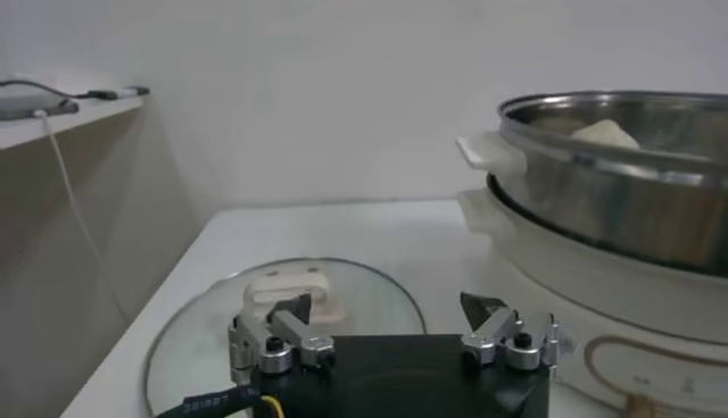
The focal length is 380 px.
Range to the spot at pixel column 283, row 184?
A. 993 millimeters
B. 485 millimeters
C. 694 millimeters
C
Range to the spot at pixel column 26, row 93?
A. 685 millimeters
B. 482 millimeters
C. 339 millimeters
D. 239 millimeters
B
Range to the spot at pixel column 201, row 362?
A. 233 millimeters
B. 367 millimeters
B
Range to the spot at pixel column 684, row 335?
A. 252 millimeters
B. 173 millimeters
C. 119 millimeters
A
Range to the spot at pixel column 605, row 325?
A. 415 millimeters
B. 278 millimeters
B
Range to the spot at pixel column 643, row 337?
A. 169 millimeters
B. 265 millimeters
B
